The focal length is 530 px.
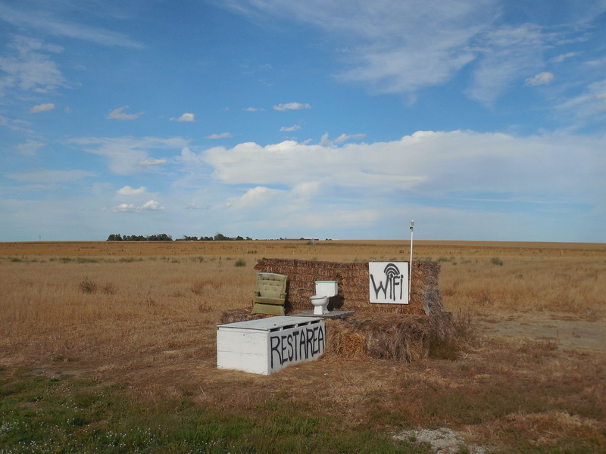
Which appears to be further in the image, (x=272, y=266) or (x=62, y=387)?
(x=272, y=266)

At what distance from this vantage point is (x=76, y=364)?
8945mm

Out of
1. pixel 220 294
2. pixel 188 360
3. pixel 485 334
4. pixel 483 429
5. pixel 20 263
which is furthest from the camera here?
pixel 20 263

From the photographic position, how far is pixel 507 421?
5.77 metres

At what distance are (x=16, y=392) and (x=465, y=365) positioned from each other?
6621mm

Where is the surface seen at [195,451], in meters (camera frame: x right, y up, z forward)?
(-1.00, -2.09, 4.90)

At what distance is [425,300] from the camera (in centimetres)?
1157

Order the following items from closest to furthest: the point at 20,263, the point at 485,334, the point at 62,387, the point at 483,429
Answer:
the point at 483,429 → the point at 62,387 → the point at 485,334 → the point at 20,263

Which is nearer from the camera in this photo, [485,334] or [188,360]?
[188,360]

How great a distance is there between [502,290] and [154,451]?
49.5 feet

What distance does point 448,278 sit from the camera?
21.5 meters

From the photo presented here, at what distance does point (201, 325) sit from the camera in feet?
42.1

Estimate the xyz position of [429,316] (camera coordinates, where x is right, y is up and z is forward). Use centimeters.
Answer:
(256, -181, 1064)

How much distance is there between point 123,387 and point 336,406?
3.02m

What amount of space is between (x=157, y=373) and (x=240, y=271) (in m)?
18.2

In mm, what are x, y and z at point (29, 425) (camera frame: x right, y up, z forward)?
(-2941, -2136, 5668)

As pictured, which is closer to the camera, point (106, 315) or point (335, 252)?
point (106, 315)

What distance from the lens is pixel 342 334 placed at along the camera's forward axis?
9.57 m

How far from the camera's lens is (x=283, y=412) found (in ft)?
19.9

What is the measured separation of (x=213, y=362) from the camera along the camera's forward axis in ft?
29.7

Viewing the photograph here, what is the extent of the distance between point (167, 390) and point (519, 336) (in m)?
7.82

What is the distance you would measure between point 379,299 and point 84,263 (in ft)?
94.6

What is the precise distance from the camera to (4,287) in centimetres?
1783
